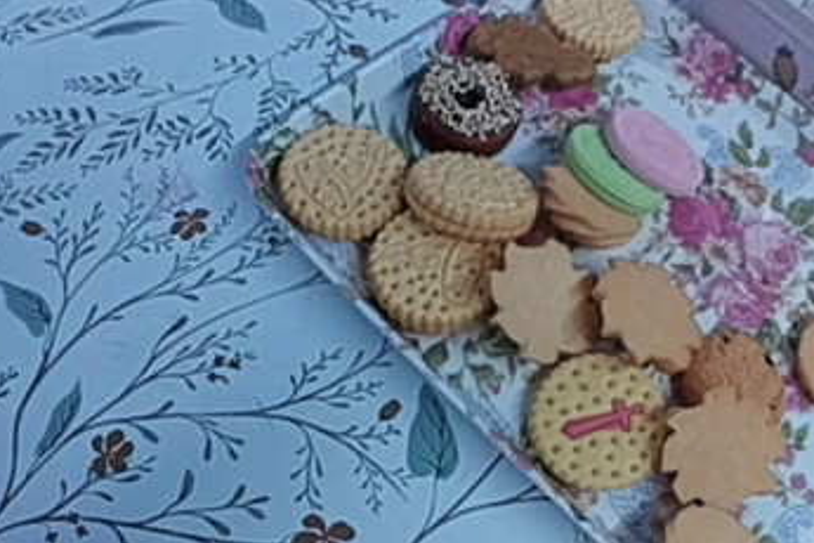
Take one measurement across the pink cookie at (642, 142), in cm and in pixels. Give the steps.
Real span: about 4.4 cm
Opposite edges: (609, 117), (698, 184)
Apparent span = sqrt((698 - 609)^2 + (184 - 117)^2) = 111 px
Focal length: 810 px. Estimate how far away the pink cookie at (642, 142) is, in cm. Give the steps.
Depth = focal length * real span / apparent span = 810 * 4.4 / 111 = 32.1 cm
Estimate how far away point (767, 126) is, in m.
0.347
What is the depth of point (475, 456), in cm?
26.2
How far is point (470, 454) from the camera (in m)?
0.263
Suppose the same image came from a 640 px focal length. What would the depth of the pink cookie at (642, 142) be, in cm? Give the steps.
Depth = focal length * real span / apparent span = 640 * 4.4 / 111 = 25.4 cm
